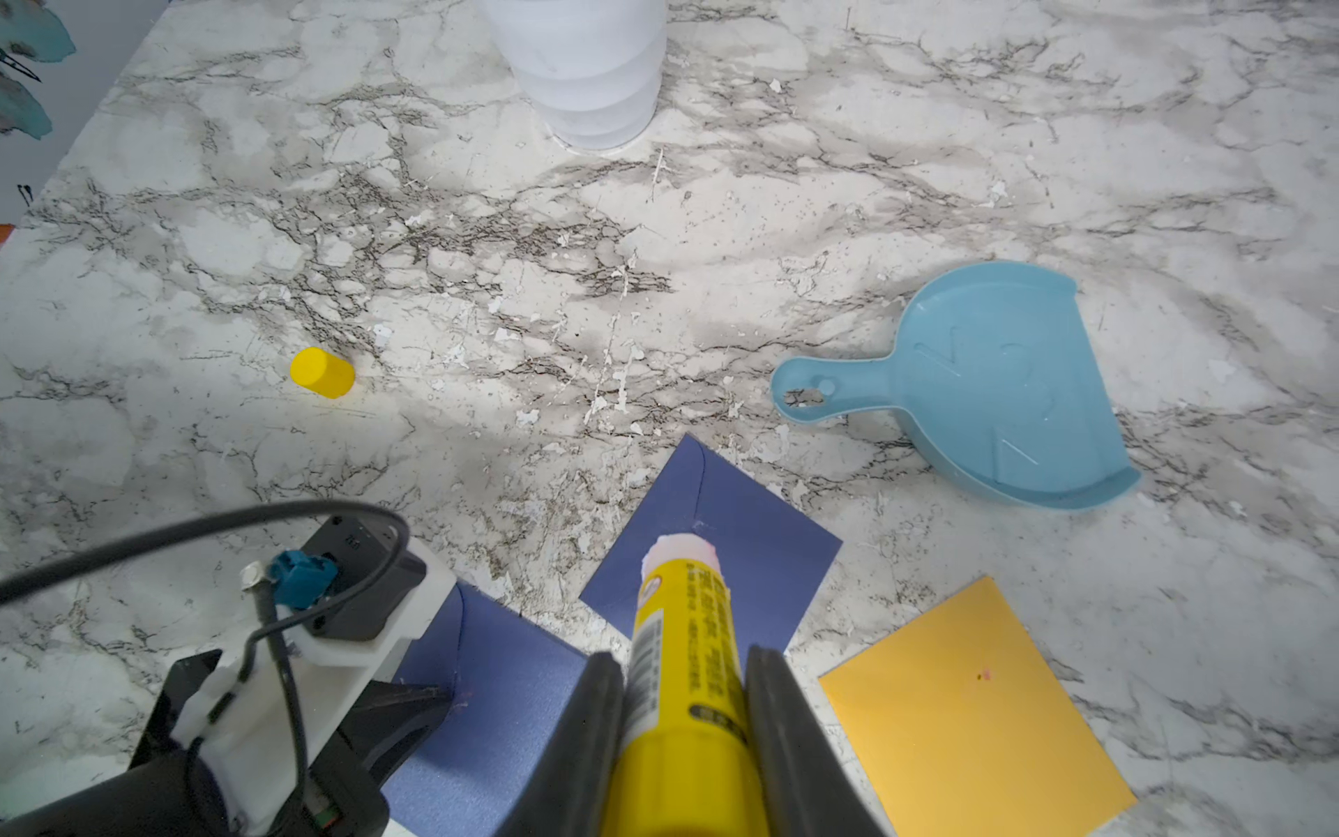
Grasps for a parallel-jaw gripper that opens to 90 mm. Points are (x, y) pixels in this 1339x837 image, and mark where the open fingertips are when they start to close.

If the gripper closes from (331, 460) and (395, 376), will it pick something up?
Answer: No

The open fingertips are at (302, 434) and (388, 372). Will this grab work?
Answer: No

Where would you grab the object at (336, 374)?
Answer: [[310, 409], [351, 347]]

